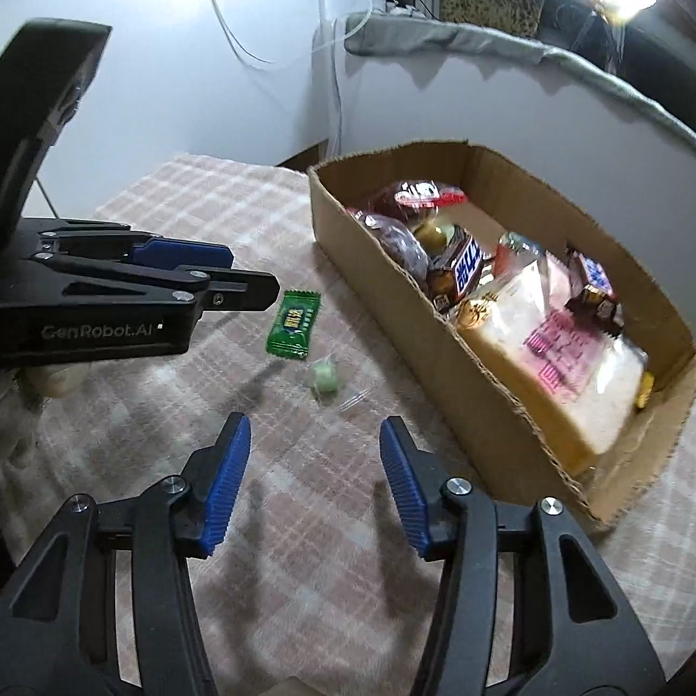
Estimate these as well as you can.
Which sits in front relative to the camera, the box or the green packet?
The box is closer.
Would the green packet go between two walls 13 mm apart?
nope
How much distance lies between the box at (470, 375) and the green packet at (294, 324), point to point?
It comes to 112 mm.
